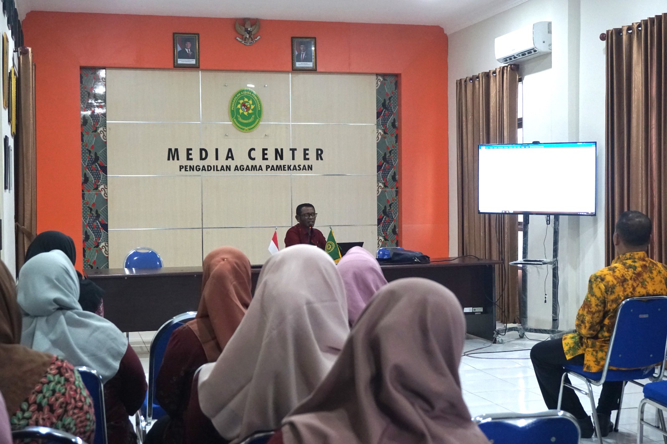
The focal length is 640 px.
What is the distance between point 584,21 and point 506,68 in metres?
0.98

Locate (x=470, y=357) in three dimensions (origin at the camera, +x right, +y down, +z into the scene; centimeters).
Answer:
(116, 115, 540)

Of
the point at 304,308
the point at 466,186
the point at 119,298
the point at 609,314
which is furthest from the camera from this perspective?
the point at 466,186

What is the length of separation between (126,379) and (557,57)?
521cm

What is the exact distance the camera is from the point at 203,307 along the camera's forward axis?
218 centimetres

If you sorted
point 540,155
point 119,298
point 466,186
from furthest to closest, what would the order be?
point 466,186 > point 540,155 > point 119,298

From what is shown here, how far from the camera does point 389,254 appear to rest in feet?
19.2

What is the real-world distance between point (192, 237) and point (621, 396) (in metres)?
5.09

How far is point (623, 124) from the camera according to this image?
17.6ft

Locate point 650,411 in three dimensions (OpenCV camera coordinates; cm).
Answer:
(195, 117, 394)

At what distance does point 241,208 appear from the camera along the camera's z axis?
24.8ft

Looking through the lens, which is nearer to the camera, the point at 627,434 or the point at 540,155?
the point at 627,434

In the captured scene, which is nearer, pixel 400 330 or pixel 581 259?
pixel 400 330

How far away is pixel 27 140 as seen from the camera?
6141 mm

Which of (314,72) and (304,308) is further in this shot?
(314,72)

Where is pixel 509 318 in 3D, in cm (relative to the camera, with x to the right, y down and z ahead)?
(186, 102, 675)

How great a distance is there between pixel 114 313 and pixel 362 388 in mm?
4316

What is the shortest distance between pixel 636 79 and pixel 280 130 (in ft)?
12.8

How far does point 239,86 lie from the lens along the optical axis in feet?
24.5

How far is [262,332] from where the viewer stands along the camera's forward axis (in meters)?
1.53

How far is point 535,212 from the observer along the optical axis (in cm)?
596

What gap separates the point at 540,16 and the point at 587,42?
2.33ft

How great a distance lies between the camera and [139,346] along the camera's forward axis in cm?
584
